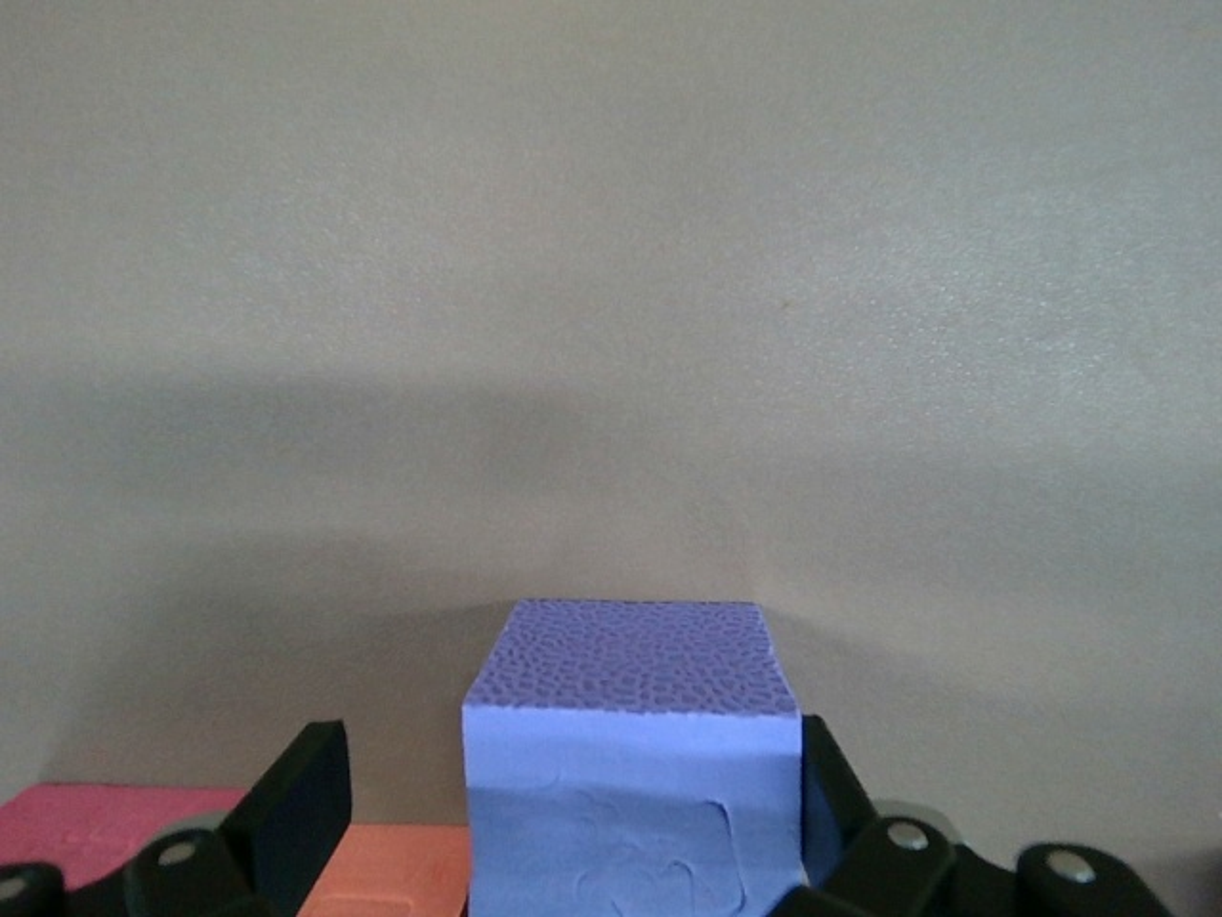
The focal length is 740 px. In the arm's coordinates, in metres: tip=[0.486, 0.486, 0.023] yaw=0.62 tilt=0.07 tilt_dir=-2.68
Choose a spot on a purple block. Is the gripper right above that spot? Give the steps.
Purple block: at (632, 767)
Spot straight below the gripper: (566, 730)
Error right in the picture ≈ 0.015 m
Error up in the picture ≈ 0.011 m (measured parallel to the ground, though from here the point appears below the landing spot)
Picture right, in the arm's axes = (cos(yaw), sin(yaw)) = (cos(0.62), sin(0.62)) = (0.814, 0.581)
Picture up, in the arm's axes = (-sin(yaw), cos(yaw)) = (-0.581, 0.814)
Move = error right · picture right + error up · picture up = 0.015 · (0.814, 0.581) + 0.011 · (-0.581, 0.814) = (0.006, 0.018) m
New position = tip + move = (0.486, 0.486) + (0.006, 0.018) = (0.492, 0.504) m
Length of the move = √(0.006² + 0.018²) = 0.019 m
Lined up (within 0.02 m)? 0.019 < 0.02, so yes
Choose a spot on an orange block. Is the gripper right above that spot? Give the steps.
Orange block: at (394, 872)
Spot straight below the gripper: (566, 730)
Error right in the picture ≈ -0.047 m
Error up in the picture ≈ -0.045 m
Picture right, in the arm's axes = (cos(yaw), sin(yaw)) = (cos(0.62), sin(0.62)) = (0.814, 0.581)
Picture up, in the arm's axes = (-sin(yaw), cos(yaw)) = (-0.581, 0.814)
Move = error right · picture right + error up · picture up = -0.047 · (0.814, 0.581) + (-0.045) · (-0.581, 0.814) = (-0.012, -0.064) m
New position = tip + move = (0.486, 0.486) + (-0.012, -0.064) = (0.474, 0.422) m
Length of the move = √((-0.012)² + (-0.064)²) = 0.065 m
Lined up (within 0.02 m)? 0.065 ≥ 0.02, so no
